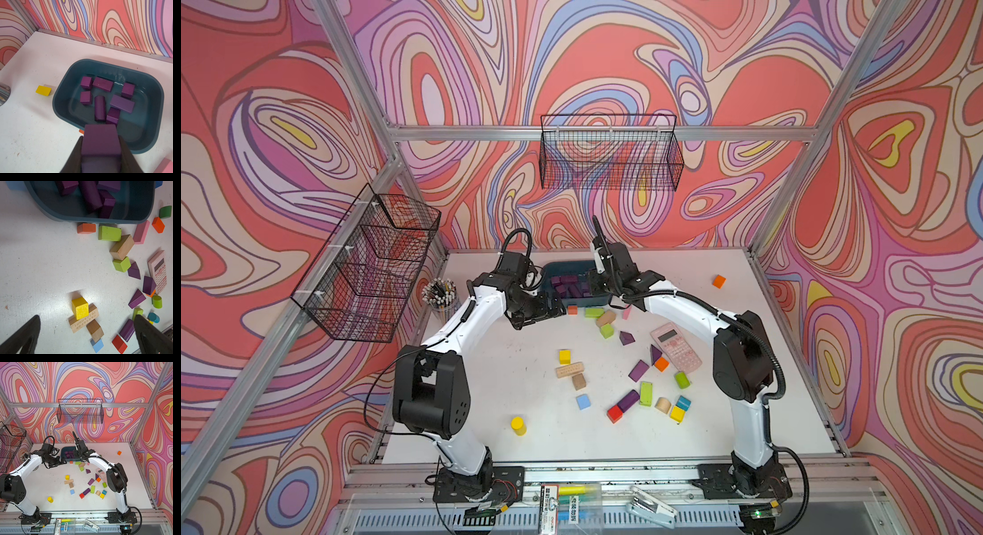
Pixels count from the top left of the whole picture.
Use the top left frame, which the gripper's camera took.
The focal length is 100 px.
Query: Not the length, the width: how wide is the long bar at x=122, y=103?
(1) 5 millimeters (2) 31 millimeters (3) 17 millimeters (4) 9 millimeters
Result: 2
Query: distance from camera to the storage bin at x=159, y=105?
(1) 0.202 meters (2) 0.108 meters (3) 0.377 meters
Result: 1
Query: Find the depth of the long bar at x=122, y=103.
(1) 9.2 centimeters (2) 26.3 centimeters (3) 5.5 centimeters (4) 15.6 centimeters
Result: 2
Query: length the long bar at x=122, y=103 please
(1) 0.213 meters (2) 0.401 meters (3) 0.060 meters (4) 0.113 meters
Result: 3
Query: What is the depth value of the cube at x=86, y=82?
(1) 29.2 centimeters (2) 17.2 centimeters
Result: 1
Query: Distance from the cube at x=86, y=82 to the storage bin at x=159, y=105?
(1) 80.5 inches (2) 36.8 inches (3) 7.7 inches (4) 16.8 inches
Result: 3
